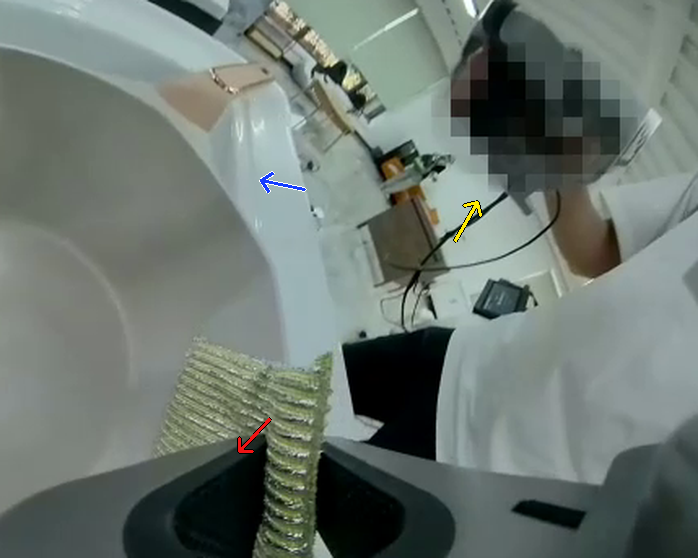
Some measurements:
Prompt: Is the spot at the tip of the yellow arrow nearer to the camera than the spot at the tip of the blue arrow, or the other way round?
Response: The spot at the tip of the blue arrow

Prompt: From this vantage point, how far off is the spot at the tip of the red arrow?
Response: Roughly 69 mm

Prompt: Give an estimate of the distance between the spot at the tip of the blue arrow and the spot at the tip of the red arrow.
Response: Roughly 211 mm

